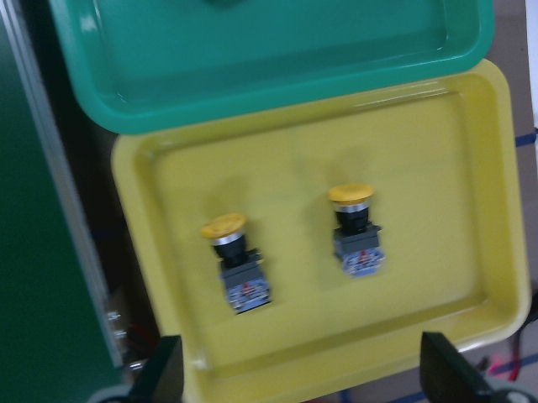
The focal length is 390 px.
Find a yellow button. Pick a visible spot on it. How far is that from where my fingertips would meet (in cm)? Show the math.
Where the fingertips would meet: pixel (300, 344), depth: about 16.0 cm
Yellow button: pixel (227, 224), depth: about 30.1 cm
Forward = object depth - fingertip depth = 30.1 - 16.0 = 14.1 cm
Right of the fingertips: about -4.7 cm
Down from the fingertips: about -4.0 cm
Distance = sqrt(forward^2 + right^2 + down^2) = sqrt(14.1^2 + (-4.7)^2 + (-4.0)^2) = 15.4 cm
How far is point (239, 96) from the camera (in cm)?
28.6
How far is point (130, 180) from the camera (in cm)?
28.7
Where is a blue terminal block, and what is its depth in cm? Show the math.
Position in the image: (247, 289)
Opposite edges: (221, 216), (255, 307)
Size in pixels = sqrt((255 - 221)^2 + (307 - 216)^2) = 97 px
True size: about 8.0 cm
Depth = focal length * true size / size in pixels = 390 * 8.0 / 97 = 32.2 cm
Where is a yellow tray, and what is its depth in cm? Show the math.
Position in the image: (430, 142)
Opposite edges: (146, 282), (518, 204)
Size in pixels = sqrt((518 - 146)^2 + (282 - 204)^2) = 380 px
True size: about 31.6 cm
Depth = focal length * true size / size in pixels = 390 * 31.6 / 380 = 32.4 cm
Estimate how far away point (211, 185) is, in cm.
32.3
